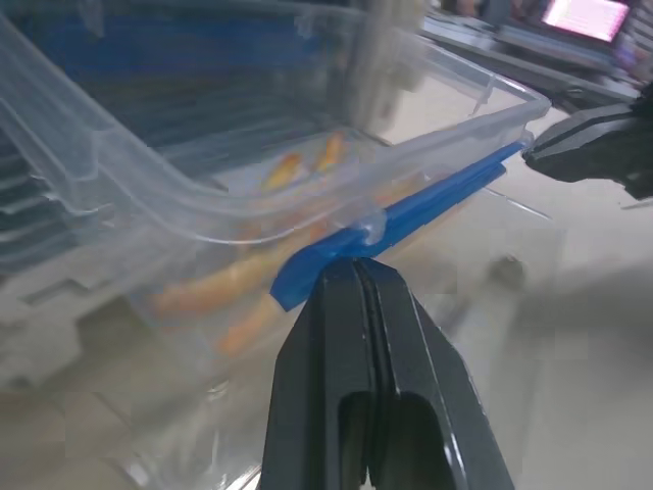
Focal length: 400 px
If I drew a straight line from pixel <459, 369> to pixel <624, 175>, how long would it be? I need it in inches. Round it. Just the number.
Answer:
8
Camera-to-pixel <245, 464> range? I need it in inches. Round it. Just the number.
Answer:
5
How far does pixel <516, 379> lie from the point of view of this shot? I need it in inches. Round it. Just the number.
Answer:
7
From the camera's point of view, is pixel <516, 270> more than 20 inches away? Write 1 for yes and 0 for no.
Answer:
0
